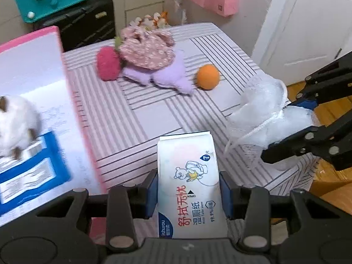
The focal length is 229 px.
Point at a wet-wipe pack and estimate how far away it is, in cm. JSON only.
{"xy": [190, 187], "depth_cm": 14.4}
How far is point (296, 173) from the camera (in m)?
0.316
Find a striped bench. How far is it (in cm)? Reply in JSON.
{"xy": [153, 117], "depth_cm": 34.0}
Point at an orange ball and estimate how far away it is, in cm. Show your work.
Location: (208, 77)
Endpoints: (203, 89), (213, 65)
Size in the image = sqrt((213 - 203)^2 + (89 - 65)^2) = 26 px
Physical size: about 4.4 cm
Depth = focal length * physical size / size in the image = 229 * 4.4 / 26 = 38.8 cm
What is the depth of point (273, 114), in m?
0.183
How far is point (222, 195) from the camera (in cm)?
13.7
